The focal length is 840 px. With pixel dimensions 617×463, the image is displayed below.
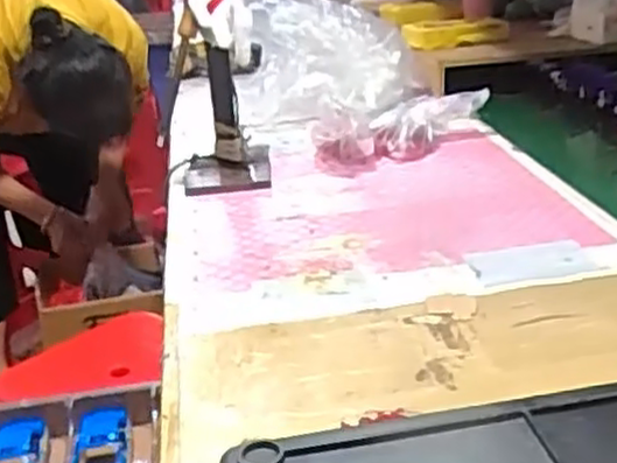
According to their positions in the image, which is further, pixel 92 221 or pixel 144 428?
pixel 92 221

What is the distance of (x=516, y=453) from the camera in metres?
0.359

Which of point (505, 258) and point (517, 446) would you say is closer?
point (517, 446)

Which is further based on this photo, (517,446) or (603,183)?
(603,183)

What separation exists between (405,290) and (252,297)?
0.430 feet

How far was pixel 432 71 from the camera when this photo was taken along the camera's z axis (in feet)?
4.719

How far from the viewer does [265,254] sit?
0.817m

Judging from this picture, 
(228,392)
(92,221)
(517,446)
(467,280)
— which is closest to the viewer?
(517,446)

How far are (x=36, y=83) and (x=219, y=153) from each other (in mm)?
533

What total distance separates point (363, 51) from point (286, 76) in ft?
0.443

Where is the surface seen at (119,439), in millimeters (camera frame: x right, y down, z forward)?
(-187, 206, 859)

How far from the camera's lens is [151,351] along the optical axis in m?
1.304

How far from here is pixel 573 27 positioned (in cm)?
143.3

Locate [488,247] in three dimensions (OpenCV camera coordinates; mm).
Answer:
(170, 15, 791)

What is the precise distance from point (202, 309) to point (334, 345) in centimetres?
13.9

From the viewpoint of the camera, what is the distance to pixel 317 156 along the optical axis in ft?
3.625

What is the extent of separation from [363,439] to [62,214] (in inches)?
55.52

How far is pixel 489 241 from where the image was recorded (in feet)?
2.635

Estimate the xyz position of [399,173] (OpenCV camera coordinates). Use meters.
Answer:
(0.112, -0.072, 1.032)

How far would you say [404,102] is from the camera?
45.56 inches

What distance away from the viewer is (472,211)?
89.4 centimetres

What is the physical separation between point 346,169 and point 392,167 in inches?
2.26

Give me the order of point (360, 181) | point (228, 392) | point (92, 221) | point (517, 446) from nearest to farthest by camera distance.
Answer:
point (517, 446)
point (228, 392)
point (360, 181)
point (92, 221)
